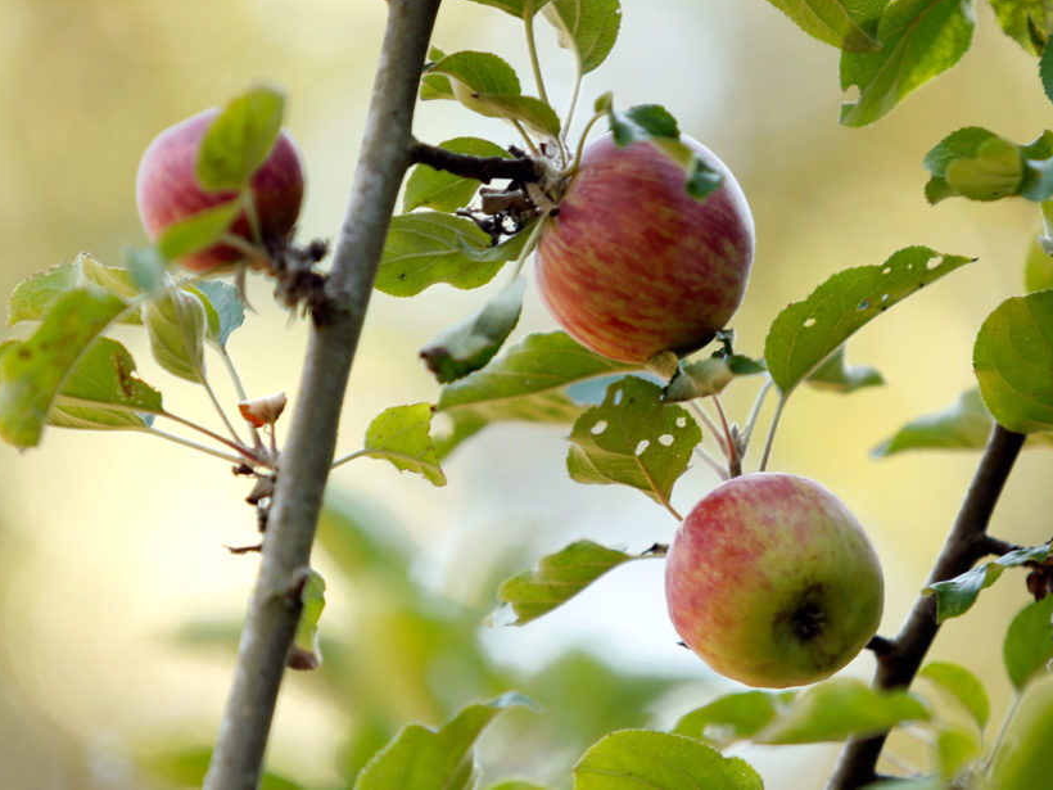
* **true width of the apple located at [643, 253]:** 0.069 m
